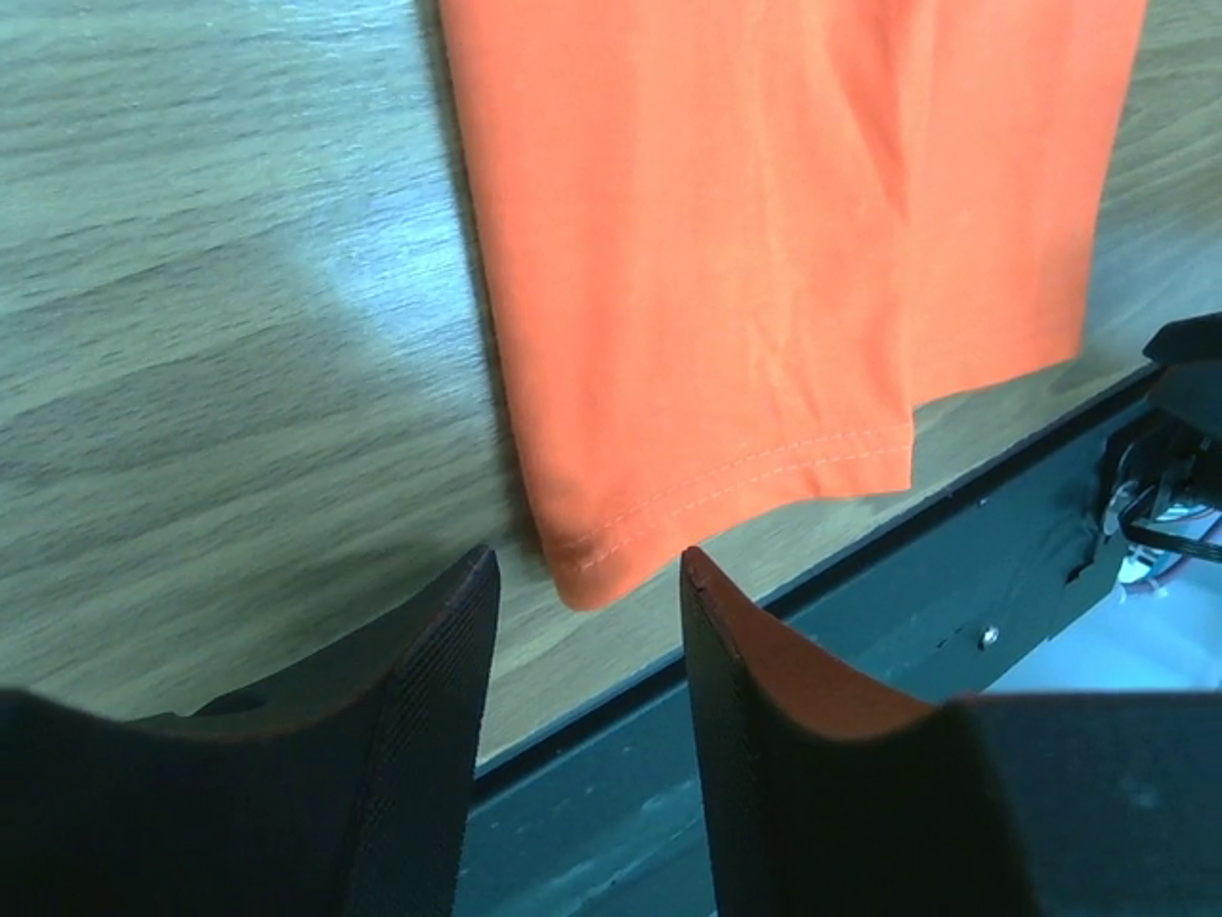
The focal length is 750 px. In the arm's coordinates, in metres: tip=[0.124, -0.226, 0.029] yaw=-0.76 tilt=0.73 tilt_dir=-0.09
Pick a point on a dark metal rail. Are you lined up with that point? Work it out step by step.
Dark metal rail: pixel (955, 554)
Where the gripper would land if lowered vertically: (554, 537)
Offset right in the picture ≈ 0.186 m
Offset up in the picture ≈ -0.076 m
Picture right, in the arm's axes = (cos(yaw), sin(yaw)) = (cos(-0.76), sin(-0.76)) = (0.725, -0.689)
Picture up, in the arm's axes = (-sin(yaw), cos(yaw)) = (0.689, 0.725)
Move = offset right · picture right + offset up · picture up = 0.186 · (0.725, -0.689) + (-0.076) · (0.689, 0.725) = (0.082, -0.183) m
Goal = tip + move = (0.124, -0.226) + (0.082, -0.183) = (0.206, -0.409) m
Length of the move = √(0.082² + (-0.183)²) = 0.201 m
Lined up (within 0.02 m)? 0.201 ≥ 0.02, so no
